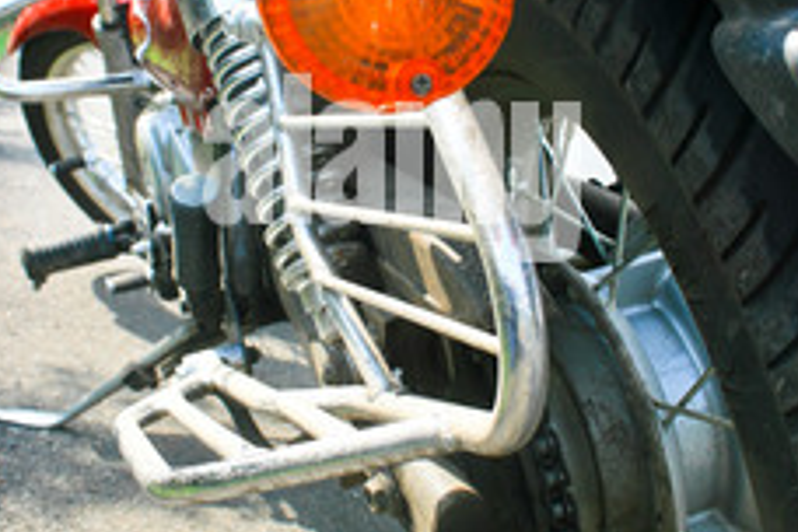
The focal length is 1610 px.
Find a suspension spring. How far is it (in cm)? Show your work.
Position in the image: (257, 152)
Edges: (218, 19), (316, 316)
Apparent span = sqrt((316 - 218)**2 + (316 - 19)**2) = 313 px
Physical span ~ 17.7 cm
Distance from the camera = focal length * physical span / apparent span = 1610 * 17.7 / 313 = 91.0 cm
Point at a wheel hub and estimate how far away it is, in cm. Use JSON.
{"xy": [642, 432], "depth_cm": 81.4}
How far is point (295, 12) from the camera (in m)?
0.64
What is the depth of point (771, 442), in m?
0.70
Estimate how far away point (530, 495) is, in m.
0.81
